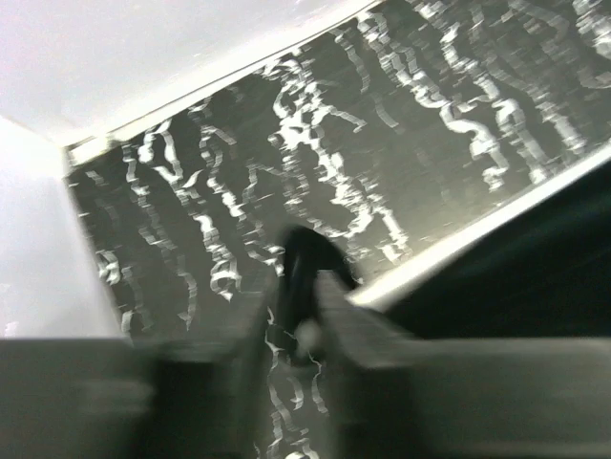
What's the distance to point (x=145, y=167) from the camera position, in m?
0.402m
depth from camera for point (x=504, y=186)
Answer in m.
0.348m
Could you work out the distance between point (x=240, y=84) and point (x=504, y=186), in m?
0.291m
Depth of point (x=87, y=123) from the viewer, in m?
0.412m
Straight-line distance, point (x=87, y=123) to point (x=141, y=232), in m?
0.144m
Check whether the distance from the camera to point (x=210, y=159) exceeds 0.9m.
no
How far apart are point (x=145, y=167) and point (x=539, y=50) in real space, point to point, in m?
0.427m
please estimate depth for point (x=539, y=50)
Answer in m.
0.376m
